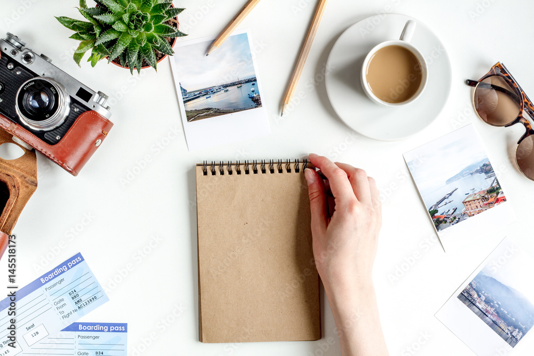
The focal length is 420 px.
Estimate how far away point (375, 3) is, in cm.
48.4
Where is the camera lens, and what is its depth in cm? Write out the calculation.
Position in the image: (42, 104)
Opposite edges: (18, 90), (65, 117)
Size in the image = sqrt((65 - 18)^2 + (117 - 90)^2) = 54 px
Actual size ≈ 5.4 cm
Distance = focal length * actual size / size in the image = 420 * 5.4 / 54 = 42.0 cm
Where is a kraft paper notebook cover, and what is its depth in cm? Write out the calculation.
Position in the image: (255, 253)
Opposite edges: (247, 162), (261, 340)
Size in the image = sqrt((261 - 247)^2 + (340 - 162)^2) = 179 px
Actual size ≈ 20.2 cm
Distance = focal length * actual size / size in the image = 420 * 20.2 / 179 = 47.4 cm
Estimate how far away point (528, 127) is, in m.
0.494
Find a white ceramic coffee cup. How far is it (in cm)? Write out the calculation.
Position in the image: (408, 46)
Opposite edges: (380, 103), (414, 22)
Size in the image = sqrt((414 - 380)^2 + (103 - 22)^2) = 88 px
Actual size ≈ 9.1 cm
Distance = focal length * actual size / size in the image = 420 * 9.1 / 88 = 43.4 cm
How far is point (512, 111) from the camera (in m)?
0.492
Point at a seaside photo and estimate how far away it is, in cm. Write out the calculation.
Position in the image: (218, 91)
Opposite edges: (206, 38), (230, 141)
Size in the image = sqrt((230 - 206)^2 + (141 - 38)^2) = 106 px
Actual size ≈ 12.0 cm
Distance = focal length * actual size / size in the image = 420 * 12.0 / 106 = 47.5 cm
